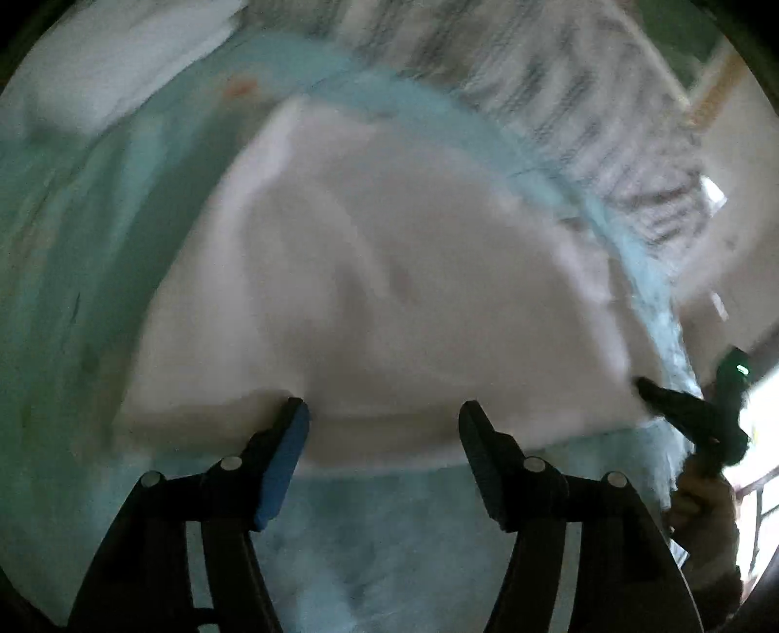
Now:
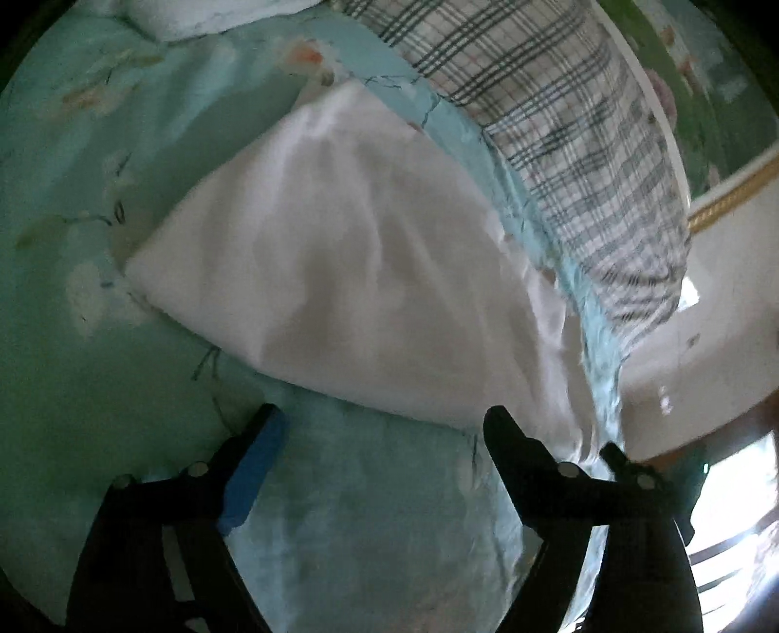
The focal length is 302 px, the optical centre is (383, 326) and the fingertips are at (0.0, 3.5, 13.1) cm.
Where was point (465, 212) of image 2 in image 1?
[464, 191]
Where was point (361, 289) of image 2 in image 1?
[368, 329]
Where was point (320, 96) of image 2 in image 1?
[261, 128]
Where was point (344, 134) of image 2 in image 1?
[300, 158]
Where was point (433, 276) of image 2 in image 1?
[449, 277]
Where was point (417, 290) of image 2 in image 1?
[434, 301]
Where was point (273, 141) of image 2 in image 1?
[223, 201]
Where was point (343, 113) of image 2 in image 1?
[292, 136]
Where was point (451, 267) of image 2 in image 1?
[466, 260]
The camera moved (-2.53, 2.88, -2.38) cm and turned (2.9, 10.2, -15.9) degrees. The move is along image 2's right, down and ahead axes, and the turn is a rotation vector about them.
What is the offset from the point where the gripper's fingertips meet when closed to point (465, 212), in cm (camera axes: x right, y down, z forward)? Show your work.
In image 1: (464, 191)
Lens distortion: too large to triangulate
Estimated depth ≈ 25.5 cm
Right of the camera ≈ 7.5 cm
Down from the camera ≈ -10.5 cm
From the fingertips = (right, down, depth) − fingertips = (7.5, -10.5, 25.5) − (0.0, 3.5, 13.1) = (7.5, -14.0, 12.4) cm
Is that point where the fingertips would close? no
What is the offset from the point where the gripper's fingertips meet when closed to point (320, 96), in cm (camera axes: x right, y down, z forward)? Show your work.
In image 1: (261, 128)
Lens distortion: noticeable, but triangulation still works here
Corrected for the turn = (261, 128) rotated by (-2.9, -10.2, 15.9) degrees = (261, 102)
Parallax in x = 261 − 320 = -59 px
Pixels from centre = 261 − 383 = -122 px
Depth = (focal length × move right − pixels from centre × move ahead) ÷ parallax = (302 × (-2.53) − (-122) × (-2.38)) ÷ (-59) = (-764.06 − 290.36) ÷ (-59) = -1054.42 ÷ (-59) = 17.9 cm
Right of the camera ≈ -4.9 cm
Down from the camera ≈ -17.8 cm
From the fingertips = (right, down, depth) − fingertips = (-4.9, -17.8, 17.9) − (0.0, 3.5, 13.1) = (-4.9, -21.3, 4.8) cm
Is that point where the fingertips would close? no
